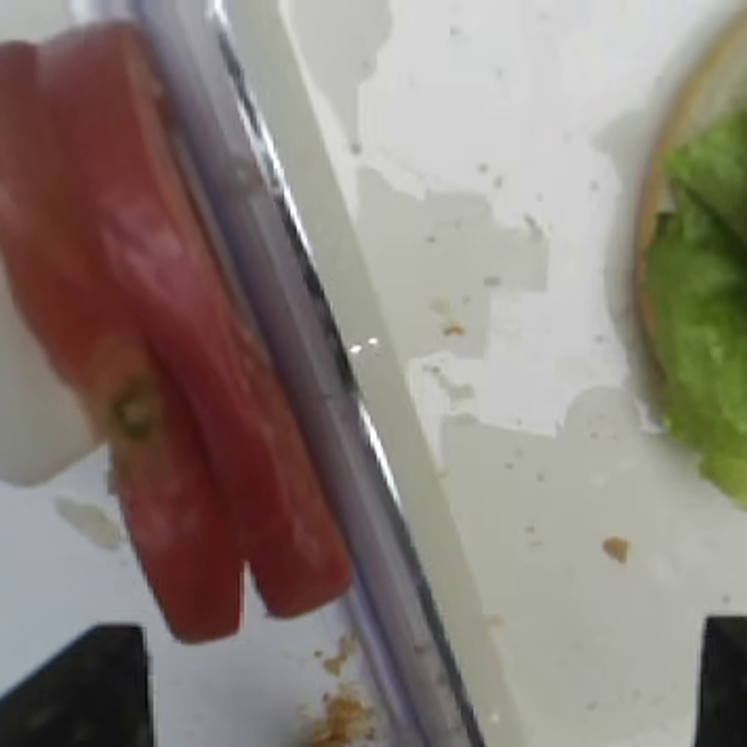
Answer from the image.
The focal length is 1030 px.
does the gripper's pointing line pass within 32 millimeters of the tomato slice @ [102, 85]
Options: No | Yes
No
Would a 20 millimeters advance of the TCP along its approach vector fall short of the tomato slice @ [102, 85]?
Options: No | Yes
Yes
